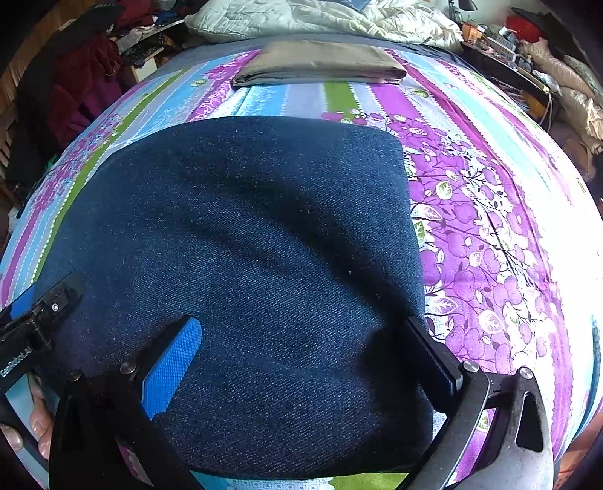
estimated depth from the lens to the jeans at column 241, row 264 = 12.5 centimeters
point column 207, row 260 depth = 12.6 centimeters
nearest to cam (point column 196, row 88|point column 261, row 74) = point column 261, row 74
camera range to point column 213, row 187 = 13.7 centimeters
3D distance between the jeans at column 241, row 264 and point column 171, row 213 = 6.4 centimeters
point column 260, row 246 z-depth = 12.5 centimeters
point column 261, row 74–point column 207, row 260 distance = 36.0 centimeters
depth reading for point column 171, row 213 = 13.6 centimeters
